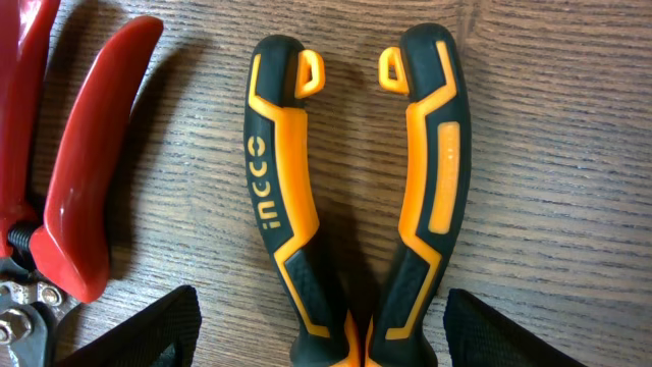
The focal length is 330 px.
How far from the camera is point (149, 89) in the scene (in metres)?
0.108

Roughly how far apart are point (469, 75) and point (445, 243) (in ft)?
0.160

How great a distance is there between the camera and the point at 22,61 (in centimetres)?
10.0

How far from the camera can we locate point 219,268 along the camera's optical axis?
0.115 m

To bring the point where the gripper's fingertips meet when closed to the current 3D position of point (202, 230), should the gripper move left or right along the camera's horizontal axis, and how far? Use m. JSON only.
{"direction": "left", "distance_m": 0.041}

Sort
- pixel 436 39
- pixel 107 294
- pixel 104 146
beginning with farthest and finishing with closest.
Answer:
pixel 107 294 → pixel 104 146 → pixel 436 39

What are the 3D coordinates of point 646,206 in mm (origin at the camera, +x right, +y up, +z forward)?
(93, -7, 94)

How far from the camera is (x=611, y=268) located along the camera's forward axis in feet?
0.322

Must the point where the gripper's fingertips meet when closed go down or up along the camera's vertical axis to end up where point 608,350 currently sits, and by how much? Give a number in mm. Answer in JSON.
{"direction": "down", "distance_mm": 17}

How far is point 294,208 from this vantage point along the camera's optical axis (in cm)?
8.7

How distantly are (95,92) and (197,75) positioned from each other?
29mm

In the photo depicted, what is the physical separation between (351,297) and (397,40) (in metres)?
0.081

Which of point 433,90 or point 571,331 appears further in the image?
point 571,331

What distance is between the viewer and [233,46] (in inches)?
4.02

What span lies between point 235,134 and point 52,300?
0.089m

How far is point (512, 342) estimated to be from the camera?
0.063m

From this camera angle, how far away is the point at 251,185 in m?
0.087

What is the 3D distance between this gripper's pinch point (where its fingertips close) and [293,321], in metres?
0.026

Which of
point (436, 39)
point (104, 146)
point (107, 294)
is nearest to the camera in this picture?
point (436, 39)

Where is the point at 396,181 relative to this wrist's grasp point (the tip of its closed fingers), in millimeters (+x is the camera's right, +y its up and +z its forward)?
(23, 35, 7)

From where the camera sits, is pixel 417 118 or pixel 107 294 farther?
pixel 107 294

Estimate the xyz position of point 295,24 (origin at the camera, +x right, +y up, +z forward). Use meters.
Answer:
(-0.008, 0.047, 0.099)

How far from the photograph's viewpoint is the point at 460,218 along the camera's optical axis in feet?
0.270

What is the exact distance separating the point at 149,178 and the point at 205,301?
0.048m

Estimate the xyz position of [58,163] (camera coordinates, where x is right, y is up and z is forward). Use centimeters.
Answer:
(-7.8, 0.5, 9.6)

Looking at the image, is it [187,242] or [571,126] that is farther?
[187,242]
